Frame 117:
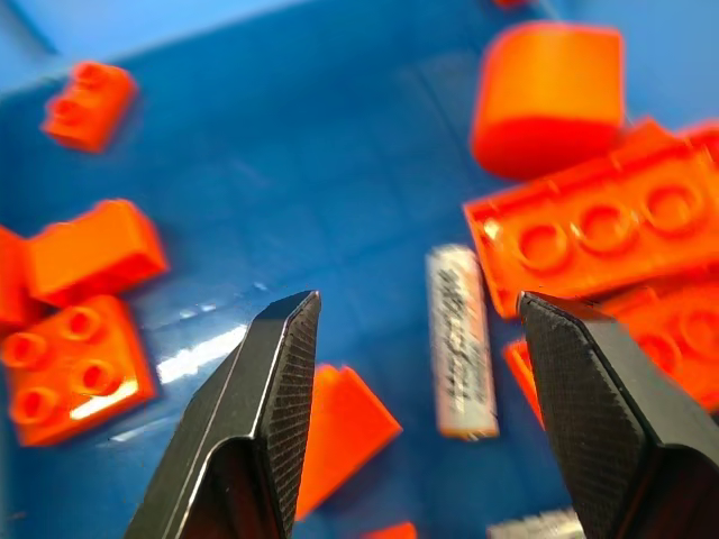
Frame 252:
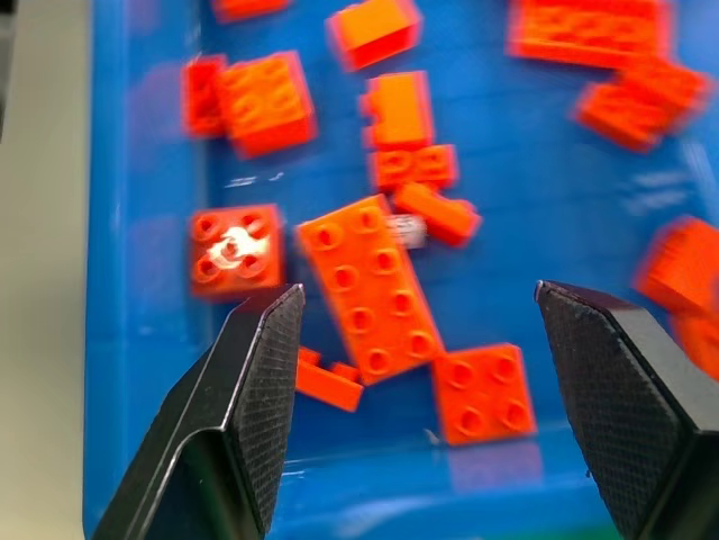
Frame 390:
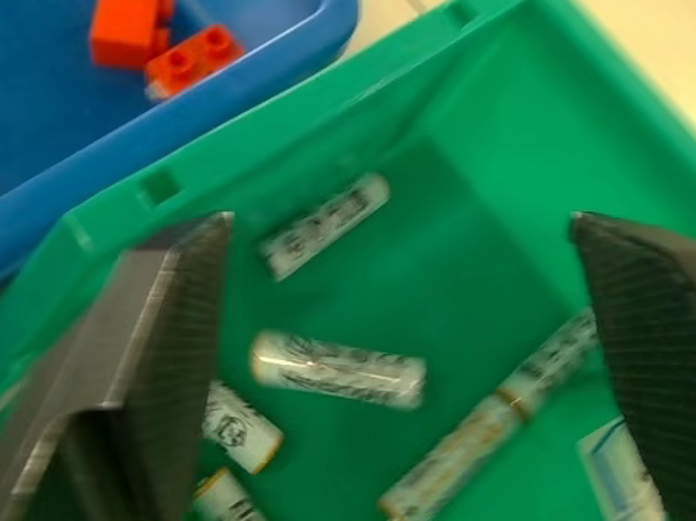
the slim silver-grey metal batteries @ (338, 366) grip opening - 1.6cm.
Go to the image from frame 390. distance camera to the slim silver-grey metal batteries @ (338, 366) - 19.5cm.
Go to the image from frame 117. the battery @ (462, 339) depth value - 11.7cm.
